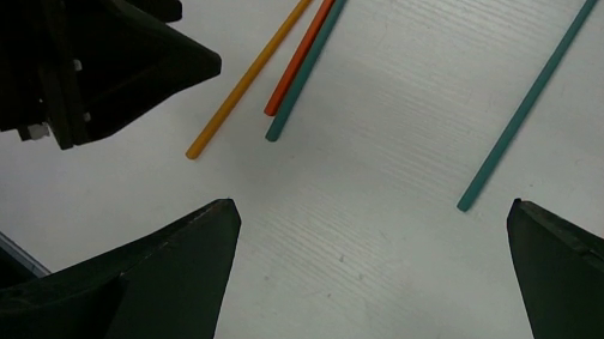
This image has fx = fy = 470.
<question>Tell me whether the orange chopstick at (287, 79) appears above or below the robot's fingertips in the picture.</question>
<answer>Above</answer>
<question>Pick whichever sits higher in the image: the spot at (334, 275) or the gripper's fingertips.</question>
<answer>The gripper's fingertips</answer>
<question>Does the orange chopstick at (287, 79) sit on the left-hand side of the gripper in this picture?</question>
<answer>Yes</answer>
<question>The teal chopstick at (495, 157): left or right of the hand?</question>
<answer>Right</answer>
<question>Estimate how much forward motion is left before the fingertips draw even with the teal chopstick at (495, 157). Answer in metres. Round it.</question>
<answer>0.09m</answer>
